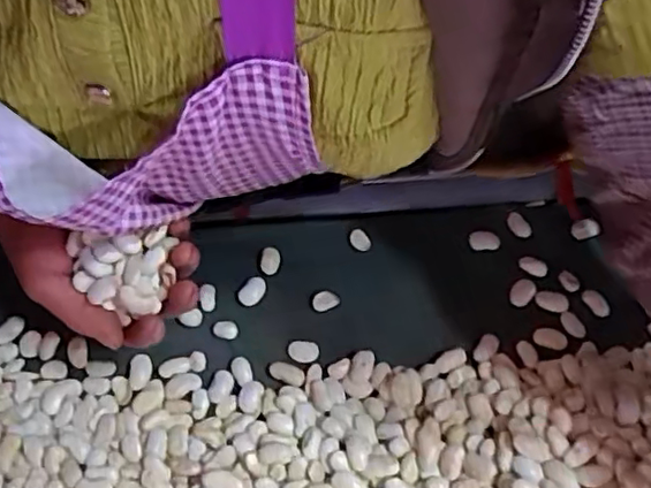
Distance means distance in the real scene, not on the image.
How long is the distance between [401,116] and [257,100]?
0.189ft

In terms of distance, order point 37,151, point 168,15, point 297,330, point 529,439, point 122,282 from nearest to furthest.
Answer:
point 168,15, point 37,151, point 122,282, point 529,439, point 297,330

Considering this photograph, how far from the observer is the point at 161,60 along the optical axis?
0.883 ft

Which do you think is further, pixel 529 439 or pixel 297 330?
pixel 297 330

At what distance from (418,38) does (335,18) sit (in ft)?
0.105

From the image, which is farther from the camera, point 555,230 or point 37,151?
point 555,230

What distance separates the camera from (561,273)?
47.1 centimetres

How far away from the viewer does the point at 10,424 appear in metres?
0.413

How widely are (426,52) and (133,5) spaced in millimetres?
107

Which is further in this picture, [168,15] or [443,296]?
[443,296]

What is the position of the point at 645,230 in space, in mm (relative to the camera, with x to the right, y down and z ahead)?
(152, -6, 341)

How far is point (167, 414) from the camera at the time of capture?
1.400 ft

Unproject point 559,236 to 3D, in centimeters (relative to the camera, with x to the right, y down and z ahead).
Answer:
(15.8, -0.5, 48.4)

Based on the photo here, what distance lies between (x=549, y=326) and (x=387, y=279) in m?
0.107

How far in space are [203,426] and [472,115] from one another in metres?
0.250

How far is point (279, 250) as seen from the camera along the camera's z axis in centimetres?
47.1

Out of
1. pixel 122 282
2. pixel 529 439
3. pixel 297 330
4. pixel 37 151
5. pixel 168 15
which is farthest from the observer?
pixel 297 330

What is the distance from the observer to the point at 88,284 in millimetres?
377

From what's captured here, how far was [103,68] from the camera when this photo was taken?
0.853 ft

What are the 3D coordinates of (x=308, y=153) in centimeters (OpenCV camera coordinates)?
(-0.8, -4.0, 30.8)

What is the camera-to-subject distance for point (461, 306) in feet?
1.524

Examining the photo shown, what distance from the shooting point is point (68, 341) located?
443mm

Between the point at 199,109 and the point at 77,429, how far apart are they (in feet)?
0.779
